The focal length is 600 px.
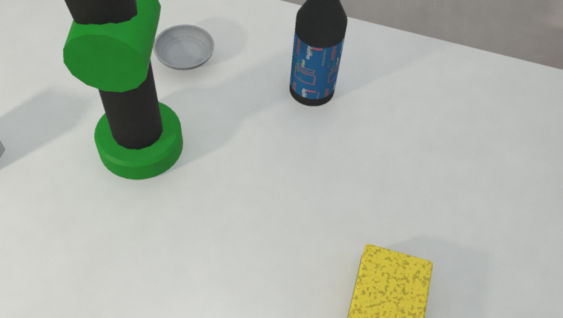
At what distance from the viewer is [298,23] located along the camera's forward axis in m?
0.68

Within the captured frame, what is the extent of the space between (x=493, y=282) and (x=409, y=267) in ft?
0.33

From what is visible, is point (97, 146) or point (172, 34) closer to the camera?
point (97, 146)

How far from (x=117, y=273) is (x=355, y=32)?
47.0 centimetres

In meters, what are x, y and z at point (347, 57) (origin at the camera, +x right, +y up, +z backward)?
(0.092, 0.141, -0.827)

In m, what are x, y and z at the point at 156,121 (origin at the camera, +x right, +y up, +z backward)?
(-0.139, 0.042, -0.663)

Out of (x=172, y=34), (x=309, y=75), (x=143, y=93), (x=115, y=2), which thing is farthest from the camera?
(x=172, y=34)

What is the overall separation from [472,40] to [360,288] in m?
0.62

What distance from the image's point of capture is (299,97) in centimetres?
76.7

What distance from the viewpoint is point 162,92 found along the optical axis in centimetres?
77.4

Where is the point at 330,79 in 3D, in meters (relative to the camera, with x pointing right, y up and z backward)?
(0.062, 0.099, -0.741)

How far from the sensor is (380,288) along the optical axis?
23.86 inches

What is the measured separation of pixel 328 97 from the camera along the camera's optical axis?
2.528 ft

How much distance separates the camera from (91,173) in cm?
69.8

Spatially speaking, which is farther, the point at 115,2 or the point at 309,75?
the point at 309,75

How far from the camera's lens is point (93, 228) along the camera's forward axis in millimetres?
657

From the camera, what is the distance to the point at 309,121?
2.490 feet

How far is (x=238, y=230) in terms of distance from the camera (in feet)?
2.18

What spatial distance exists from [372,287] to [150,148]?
0.29 meters

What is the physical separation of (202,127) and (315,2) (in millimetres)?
209

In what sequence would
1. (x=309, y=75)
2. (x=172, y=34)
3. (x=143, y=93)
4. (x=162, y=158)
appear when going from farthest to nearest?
(x=172, y=34) → (x=309, y=75) → (x=162, y=158) → (x=143, y=93)

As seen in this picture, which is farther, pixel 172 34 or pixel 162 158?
pixel 172 34

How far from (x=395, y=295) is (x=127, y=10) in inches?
14.82
